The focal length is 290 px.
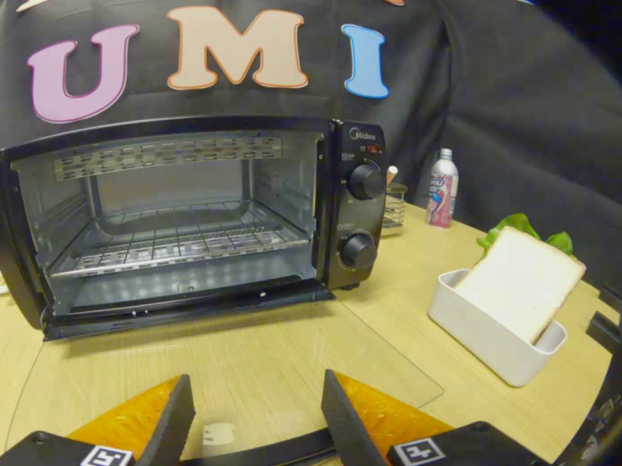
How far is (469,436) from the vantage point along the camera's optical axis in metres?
0.063

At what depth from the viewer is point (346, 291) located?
0.331 m

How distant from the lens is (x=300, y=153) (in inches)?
10.80

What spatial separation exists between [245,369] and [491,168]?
1.050 meters

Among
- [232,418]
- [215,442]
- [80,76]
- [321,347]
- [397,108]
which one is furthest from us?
[397,108]

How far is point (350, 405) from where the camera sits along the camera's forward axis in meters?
0.100

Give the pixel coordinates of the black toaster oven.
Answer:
[180,221]

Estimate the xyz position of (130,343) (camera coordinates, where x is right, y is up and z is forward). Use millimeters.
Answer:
(-158, -110, 206)

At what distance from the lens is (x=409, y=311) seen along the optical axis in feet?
0.951

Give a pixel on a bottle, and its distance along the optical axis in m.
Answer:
[441,188], 0.616 m

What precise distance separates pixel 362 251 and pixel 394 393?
0.480ft

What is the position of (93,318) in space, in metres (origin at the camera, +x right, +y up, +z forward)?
(-0.175, -0.076, 0.180)

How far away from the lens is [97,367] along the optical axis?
6.57 inches

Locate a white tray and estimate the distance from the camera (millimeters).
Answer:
[489,337], 197 millimeters

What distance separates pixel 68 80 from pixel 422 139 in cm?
111.9

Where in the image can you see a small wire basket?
[393,205]

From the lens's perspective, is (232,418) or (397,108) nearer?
(232,418)

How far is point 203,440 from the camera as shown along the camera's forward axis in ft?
0.402

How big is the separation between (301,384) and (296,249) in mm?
153

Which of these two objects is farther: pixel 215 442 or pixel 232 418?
pixel 232 418

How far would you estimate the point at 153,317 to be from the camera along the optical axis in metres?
0.204
